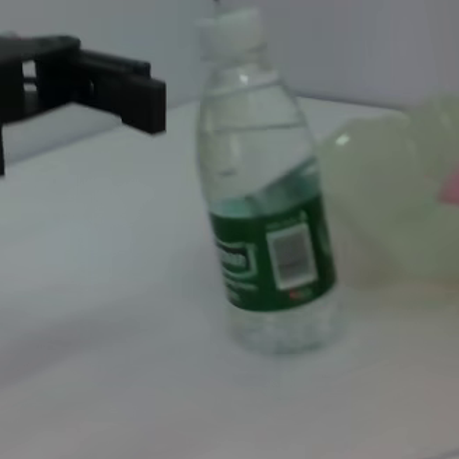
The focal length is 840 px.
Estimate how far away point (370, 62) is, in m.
0.823
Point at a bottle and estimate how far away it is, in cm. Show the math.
Pixel: (259, 174)
Endpoints: (233, 13), (288, 351)
Apparent span = √((288 − 233)² + (351 − 13)²) = 342 px
Actual span ≈ 17.2 cm
Depth = focal length × actual span / apparent span = 840 × 17.2 / 342 = 42.2 cm
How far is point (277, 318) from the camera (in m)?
0.423
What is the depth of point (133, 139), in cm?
91.4
